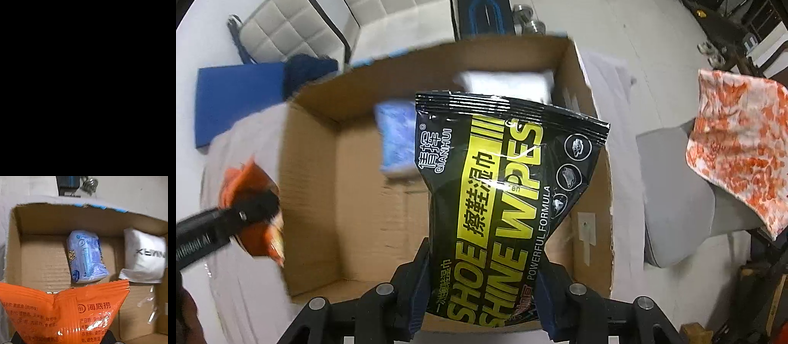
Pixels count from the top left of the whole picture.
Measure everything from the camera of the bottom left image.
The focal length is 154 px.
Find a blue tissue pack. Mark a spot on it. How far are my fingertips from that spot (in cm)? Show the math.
Where the fingertips would meet: at (61, 316), depth ≈ 13.1 cm
Blue tissue pack: at (86, 259), depth ≈ 26.8 cm
Ahead = object depth − fingertip depth = 26.8 − 13.1 = 13.7 cm
Right of the fingertips ≈ 4.3 cm
Down from the fingertips ≈ -6.5 cm
Total distance = √(ahead² + right² + down²) = √(13.7² + 4.3² + (-6.5)²) = 15.8 cm
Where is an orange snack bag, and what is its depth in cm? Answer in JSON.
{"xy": [61, 319], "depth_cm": 8.1}
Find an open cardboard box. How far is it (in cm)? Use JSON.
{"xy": [36, 266], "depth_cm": 29.1}
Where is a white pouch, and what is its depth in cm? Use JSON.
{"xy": [146, 256], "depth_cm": 26.6}
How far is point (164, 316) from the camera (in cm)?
30.5
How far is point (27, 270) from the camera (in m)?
0.287
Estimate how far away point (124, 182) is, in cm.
130.9
